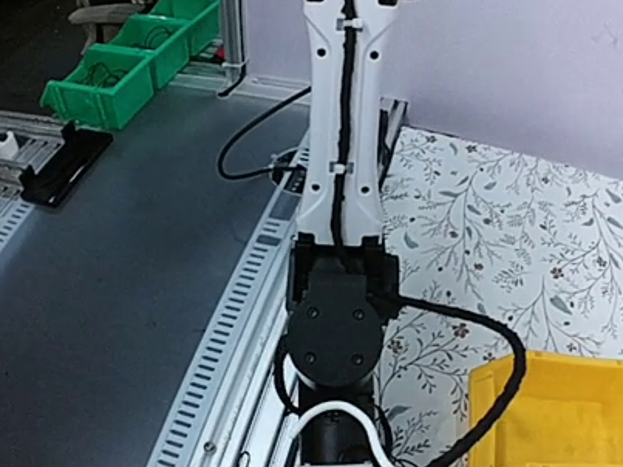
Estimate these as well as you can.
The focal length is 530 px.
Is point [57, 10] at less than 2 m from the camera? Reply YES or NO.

NO.

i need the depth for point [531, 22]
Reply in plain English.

0.681 m.

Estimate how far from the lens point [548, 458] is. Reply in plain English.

0.449 m from the camera.

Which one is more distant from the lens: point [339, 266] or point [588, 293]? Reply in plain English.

The more distant is point [588, 293].

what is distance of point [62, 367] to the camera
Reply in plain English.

Depth: 0.529 m.

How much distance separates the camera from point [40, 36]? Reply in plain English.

2.850 m from the camera.

